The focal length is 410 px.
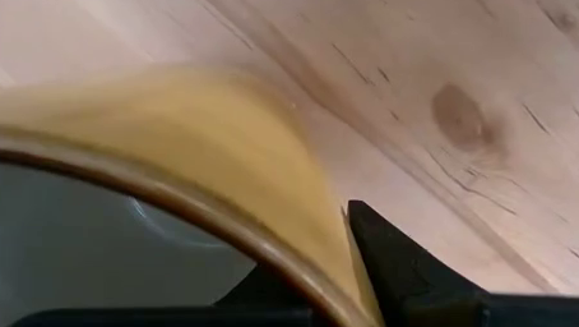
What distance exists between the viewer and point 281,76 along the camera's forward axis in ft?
0.532

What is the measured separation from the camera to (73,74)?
168 millimetres

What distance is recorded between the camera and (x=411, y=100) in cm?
16.1

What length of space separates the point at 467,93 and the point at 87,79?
0.152 m

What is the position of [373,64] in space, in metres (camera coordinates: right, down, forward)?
(0.032, -0.038, 0.158)

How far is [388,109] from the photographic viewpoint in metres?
0.163

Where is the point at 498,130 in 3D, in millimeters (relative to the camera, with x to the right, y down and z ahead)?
(82, -13, 162)

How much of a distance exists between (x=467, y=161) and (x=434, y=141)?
0.054ft

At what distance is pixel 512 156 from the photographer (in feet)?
0.541

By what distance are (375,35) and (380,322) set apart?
0.380ft

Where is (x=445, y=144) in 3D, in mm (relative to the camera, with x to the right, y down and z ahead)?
(63, -8, 166)

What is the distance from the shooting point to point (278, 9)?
0.155 meters

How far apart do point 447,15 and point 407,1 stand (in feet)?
0.051

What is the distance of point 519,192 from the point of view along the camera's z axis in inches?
6.66

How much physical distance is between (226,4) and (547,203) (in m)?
0.153

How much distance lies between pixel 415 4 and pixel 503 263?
4.57 inches

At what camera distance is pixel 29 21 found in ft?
0.535

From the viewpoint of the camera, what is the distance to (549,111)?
0.519 ft
